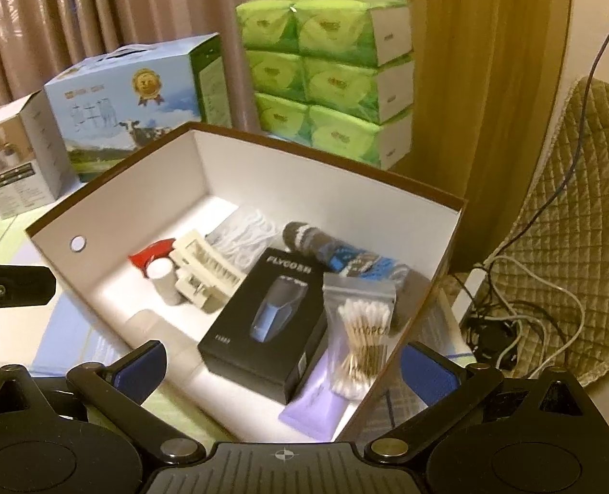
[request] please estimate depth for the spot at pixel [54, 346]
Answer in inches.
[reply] 12.6 in
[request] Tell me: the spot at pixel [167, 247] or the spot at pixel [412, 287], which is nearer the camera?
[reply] the spot at pixel [412, 287]
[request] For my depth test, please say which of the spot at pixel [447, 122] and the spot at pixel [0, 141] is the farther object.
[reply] the spot at pixel [447, 122]
